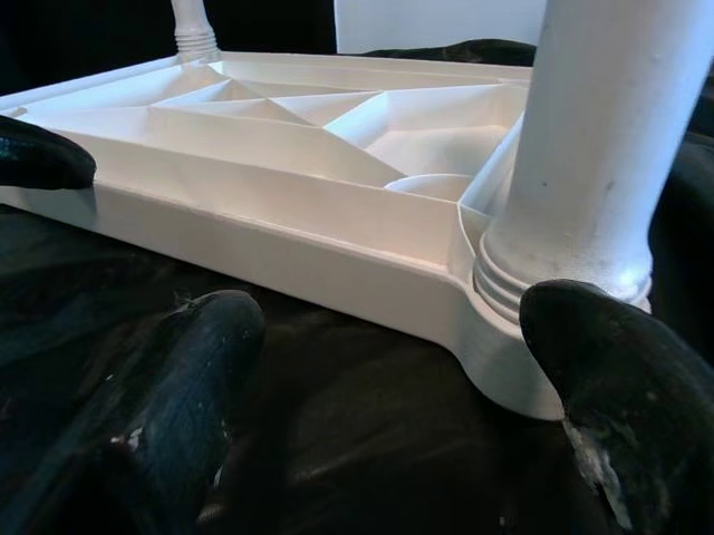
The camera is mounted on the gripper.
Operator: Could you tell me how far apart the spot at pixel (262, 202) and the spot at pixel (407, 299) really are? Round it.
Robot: ~6 cm.
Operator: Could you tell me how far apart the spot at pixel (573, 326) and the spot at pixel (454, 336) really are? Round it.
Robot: ~8 cm.
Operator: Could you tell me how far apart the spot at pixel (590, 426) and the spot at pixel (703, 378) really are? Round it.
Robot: ~2 cm.
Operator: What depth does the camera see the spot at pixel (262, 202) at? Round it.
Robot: ~17 cm.
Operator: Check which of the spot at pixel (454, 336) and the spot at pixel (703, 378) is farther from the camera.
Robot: The spot at pixel (454, 336).
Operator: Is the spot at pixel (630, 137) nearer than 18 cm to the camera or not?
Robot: Yes.
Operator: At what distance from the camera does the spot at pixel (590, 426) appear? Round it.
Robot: ~7 cm.
